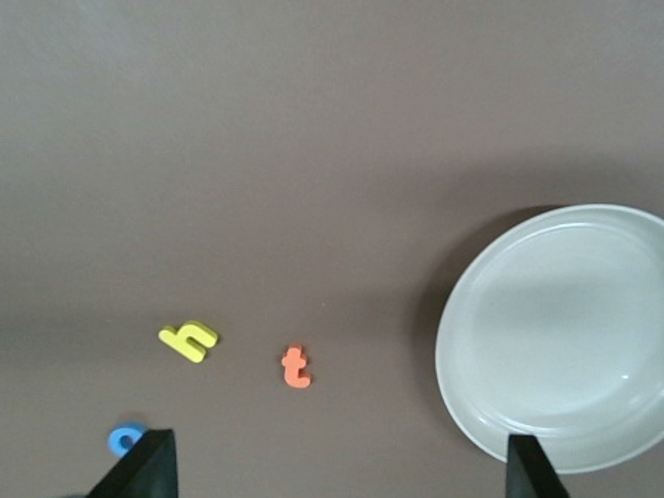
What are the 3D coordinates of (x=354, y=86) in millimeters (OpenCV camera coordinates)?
(14, -101, 349)

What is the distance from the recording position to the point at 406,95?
34.9 cm

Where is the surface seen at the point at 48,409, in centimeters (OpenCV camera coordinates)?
(-19.9, 11.4, 41.6)

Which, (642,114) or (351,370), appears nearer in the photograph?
(642,114)

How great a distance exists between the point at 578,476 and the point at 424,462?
0.122 meters

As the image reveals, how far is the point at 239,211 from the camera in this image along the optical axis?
37.3 centimetres

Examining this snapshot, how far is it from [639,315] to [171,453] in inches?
13.68

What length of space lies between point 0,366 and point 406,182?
30.6 centimetres

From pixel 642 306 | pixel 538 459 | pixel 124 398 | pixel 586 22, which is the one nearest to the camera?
pixel 538 459

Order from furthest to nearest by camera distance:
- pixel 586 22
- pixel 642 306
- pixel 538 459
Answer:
pixel 642 306 > pixel 586 22 > pixel 538 459

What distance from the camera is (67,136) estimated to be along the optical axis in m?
0.364

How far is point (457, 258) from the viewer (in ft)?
1.237

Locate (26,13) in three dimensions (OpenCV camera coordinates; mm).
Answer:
(-179, -139, 346)

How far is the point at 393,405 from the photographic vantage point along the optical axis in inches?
16.06

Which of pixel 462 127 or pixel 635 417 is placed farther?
pixel 635 417

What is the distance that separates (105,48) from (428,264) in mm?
242

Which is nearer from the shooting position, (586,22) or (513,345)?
(586,22)

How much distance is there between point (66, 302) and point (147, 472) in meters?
0.291

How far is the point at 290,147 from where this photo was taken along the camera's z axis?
1.184ft

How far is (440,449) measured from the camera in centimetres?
41.6

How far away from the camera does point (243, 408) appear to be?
0.412 metres

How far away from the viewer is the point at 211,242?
0.380m

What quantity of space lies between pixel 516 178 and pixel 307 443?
0.791 feet
